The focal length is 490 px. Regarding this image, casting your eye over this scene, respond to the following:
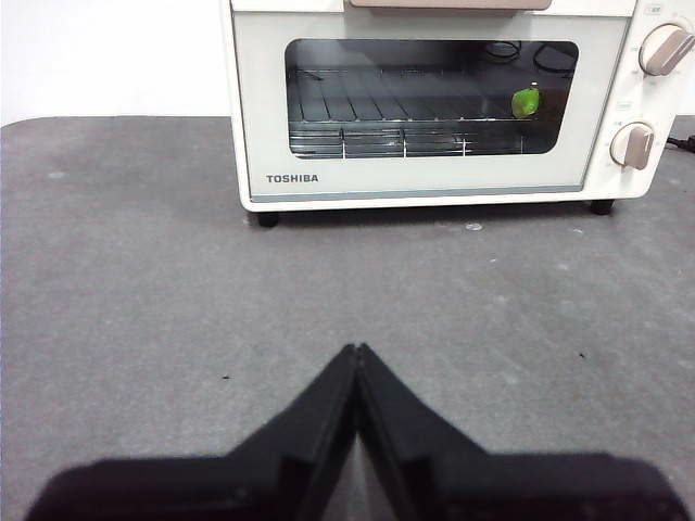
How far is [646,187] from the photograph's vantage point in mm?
444

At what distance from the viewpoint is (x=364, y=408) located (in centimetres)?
10.5

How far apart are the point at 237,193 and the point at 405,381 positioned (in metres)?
0.293

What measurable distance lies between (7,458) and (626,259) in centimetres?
44.0

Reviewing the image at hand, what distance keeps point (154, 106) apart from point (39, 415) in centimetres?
55.4

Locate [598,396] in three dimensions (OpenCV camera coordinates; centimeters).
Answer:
(13.9, 7.8, 28.4)

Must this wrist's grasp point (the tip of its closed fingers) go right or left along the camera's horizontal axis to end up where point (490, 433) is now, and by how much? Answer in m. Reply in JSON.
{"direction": "right", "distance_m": 0.070}

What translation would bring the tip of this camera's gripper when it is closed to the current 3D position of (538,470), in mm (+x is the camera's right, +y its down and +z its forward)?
(19, -7, -69)

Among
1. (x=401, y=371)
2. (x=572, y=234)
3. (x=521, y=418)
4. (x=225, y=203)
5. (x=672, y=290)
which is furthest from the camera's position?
(x=225, y=203)

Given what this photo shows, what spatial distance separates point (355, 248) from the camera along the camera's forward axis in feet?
1.363

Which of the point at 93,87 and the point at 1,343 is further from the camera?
the point at 93,87

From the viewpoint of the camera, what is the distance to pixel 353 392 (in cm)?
10.8

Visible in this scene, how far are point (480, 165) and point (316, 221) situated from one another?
0.502 ft

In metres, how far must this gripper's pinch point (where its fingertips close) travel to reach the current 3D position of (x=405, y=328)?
0.209

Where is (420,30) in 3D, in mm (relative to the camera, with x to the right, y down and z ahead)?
(46, -163, 350)

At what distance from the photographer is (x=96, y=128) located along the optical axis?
2.158 feet

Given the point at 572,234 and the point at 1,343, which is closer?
the point at 1,343

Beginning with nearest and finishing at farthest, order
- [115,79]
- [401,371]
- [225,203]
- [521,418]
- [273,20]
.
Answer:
[521,418] → [401,371] → [273,20] → [225,203] → [115,79]

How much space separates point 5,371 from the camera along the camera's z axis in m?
0.288

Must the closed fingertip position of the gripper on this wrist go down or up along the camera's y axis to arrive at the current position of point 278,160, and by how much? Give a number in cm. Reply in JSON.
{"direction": "up", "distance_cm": 11.0}

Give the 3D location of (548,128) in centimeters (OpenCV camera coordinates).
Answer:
(16.0, -11.1, 41.2)

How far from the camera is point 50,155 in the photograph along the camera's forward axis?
573mm

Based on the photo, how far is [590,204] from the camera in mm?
494

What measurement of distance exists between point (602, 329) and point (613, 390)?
0.185 ft

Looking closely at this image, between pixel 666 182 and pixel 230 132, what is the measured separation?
0.530 metres

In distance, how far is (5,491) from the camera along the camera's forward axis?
22.7 cm

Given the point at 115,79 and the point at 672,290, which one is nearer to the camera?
the point at 672,290
